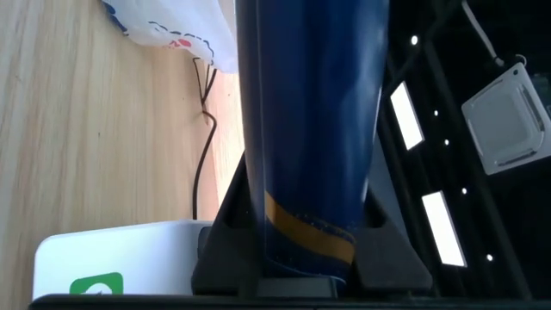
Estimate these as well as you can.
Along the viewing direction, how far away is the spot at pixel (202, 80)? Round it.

About 0.52 meters.

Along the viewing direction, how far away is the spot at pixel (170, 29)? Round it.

About 0.21 meters.

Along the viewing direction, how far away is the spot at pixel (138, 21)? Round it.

About 0.20 meters.

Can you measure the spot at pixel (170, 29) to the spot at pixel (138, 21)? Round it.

About 0.02 meters.

